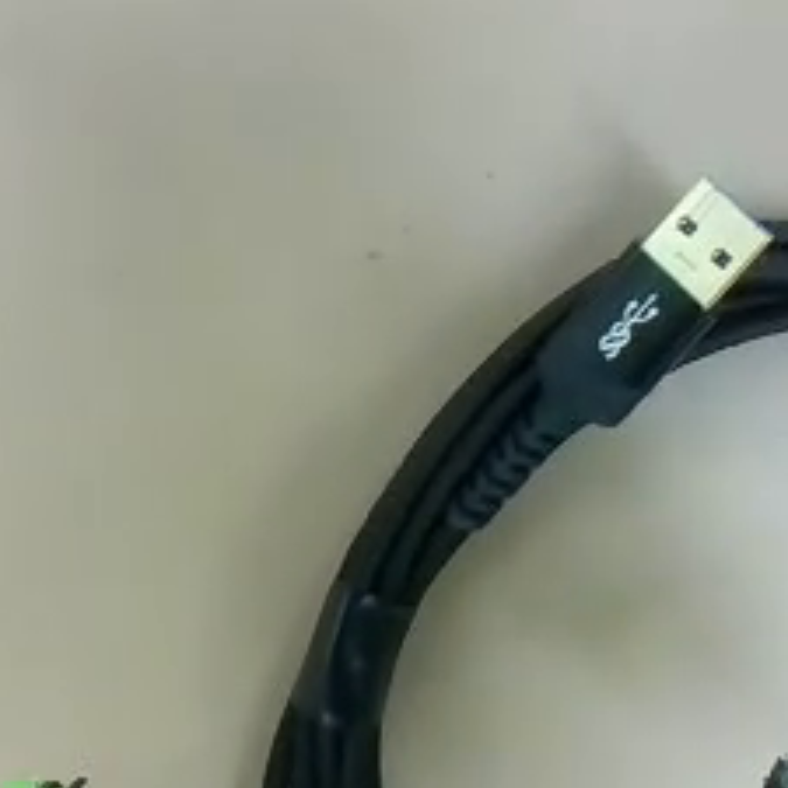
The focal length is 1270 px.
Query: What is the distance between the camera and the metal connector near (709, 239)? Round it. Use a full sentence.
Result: The photo places the metal connector near (709, 239) at a depth of 0.16 m.
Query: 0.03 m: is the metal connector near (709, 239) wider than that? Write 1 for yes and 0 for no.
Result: 0
